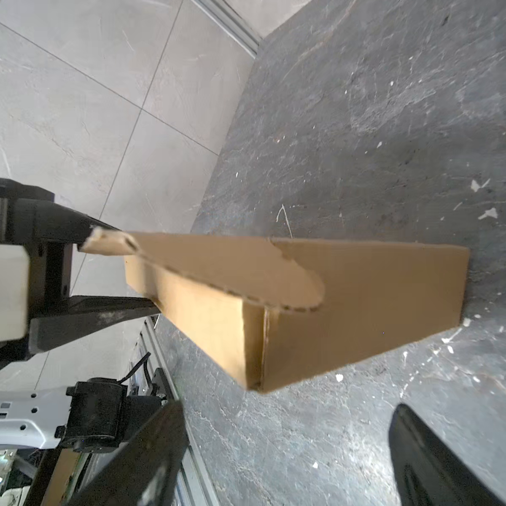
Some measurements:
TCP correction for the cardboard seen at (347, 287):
Right: 26 mm, then up: 24 mm
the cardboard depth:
116 mm
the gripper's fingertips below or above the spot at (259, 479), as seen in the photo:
Above
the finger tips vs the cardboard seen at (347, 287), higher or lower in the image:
Lower
